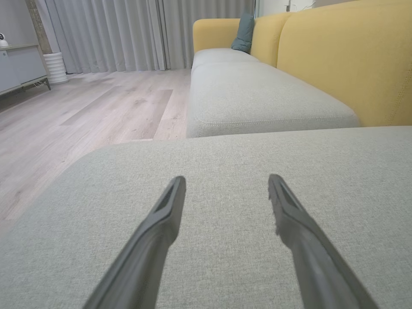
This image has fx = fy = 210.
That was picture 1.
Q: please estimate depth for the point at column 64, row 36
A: 338.2 centimeters
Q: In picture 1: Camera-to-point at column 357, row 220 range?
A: 22.0 centimeters
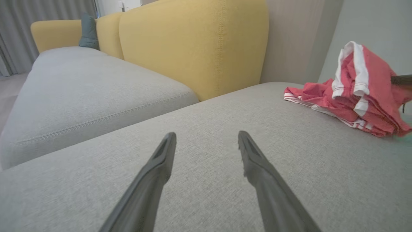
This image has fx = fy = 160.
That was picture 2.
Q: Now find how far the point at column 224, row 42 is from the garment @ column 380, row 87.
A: 41.7 centimeters
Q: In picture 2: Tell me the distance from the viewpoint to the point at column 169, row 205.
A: 15.2 centimeters
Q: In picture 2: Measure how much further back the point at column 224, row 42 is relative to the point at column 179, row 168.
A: 33.2 centimeters
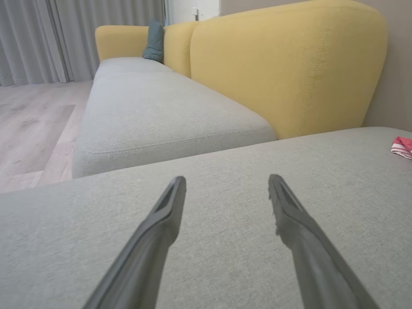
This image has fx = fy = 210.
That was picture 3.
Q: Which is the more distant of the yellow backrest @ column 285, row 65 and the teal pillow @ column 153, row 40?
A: The teal pillow
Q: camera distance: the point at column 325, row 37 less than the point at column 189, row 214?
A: No
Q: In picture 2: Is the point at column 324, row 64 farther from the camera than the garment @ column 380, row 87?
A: Yes
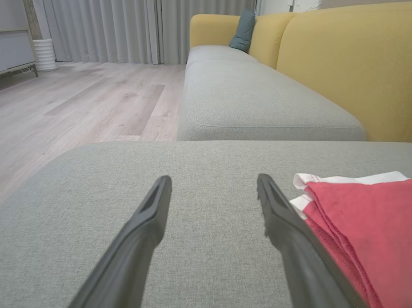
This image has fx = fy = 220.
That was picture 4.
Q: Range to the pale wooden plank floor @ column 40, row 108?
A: 162.8 centimeters
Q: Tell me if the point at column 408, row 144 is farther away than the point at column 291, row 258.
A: Yes
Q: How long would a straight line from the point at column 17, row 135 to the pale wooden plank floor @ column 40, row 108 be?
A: 48.0 centimeters
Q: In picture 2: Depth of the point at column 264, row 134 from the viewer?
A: 25.3 centimeters
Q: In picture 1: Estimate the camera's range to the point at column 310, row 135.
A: 42.8 centimeters
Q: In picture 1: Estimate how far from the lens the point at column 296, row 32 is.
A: 118.9 centimeters
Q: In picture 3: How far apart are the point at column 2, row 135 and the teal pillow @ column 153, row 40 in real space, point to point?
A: 147.8 centimeters
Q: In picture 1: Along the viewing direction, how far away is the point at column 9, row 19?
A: 248.5 centimeters
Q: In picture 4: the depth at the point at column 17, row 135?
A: 124.0 centimeters
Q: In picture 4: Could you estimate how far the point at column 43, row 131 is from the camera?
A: 129.1 centimeters
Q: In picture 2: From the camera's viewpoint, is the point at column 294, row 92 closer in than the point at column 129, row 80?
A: Yes
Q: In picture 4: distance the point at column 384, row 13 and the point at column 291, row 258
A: 93.4 centimeters
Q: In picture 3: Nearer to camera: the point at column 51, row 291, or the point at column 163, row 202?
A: The point at column 163, row 202
